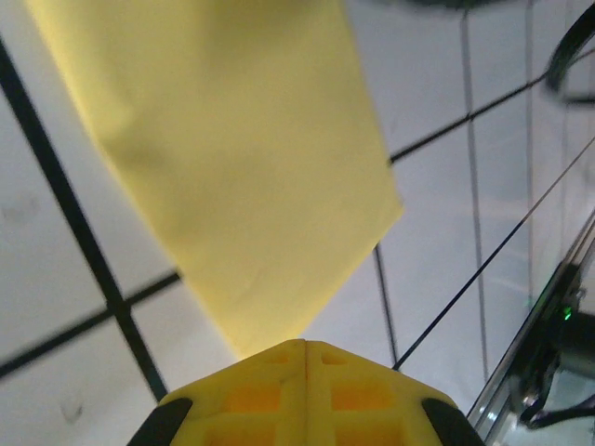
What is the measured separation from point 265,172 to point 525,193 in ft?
0.843

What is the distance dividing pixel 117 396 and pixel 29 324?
0.096 feet

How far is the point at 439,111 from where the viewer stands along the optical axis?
18.2cm

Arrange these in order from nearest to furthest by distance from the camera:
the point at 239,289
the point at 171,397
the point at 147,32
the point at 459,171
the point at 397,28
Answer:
1. the point at 171,397
2. the point at 147,32
3. the point at 239,289
4. the point at 397,28
5. the point at 459,171

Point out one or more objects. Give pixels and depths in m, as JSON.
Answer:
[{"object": "paper", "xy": [252, 168], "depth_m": 0.112}]

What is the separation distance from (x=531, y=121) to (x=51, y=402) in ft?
1.070

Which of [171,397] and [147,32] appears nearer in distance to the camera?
[171,397]

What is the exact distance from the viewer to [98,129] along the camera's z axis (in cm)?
8.3

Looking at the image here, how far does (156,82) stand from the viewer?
90 millimetres

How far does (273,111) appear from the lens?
0.115 metres

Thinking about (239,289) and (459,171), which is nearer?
(239,289)

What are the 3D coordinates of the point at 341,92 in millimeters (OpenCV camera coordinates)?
(17, -49, 134)

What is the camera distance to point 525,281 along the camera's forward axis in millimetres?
315

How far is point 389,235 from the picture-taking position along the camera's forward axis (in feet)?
0.543

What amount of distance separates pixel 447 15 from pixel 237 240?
0.511ft

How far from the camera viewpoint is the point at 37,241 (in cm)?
7.8

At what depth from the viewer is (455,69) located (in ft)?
0.617

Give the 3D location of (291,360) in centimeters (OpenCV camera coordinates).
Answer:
(-0.1, 2.9, 7.9)
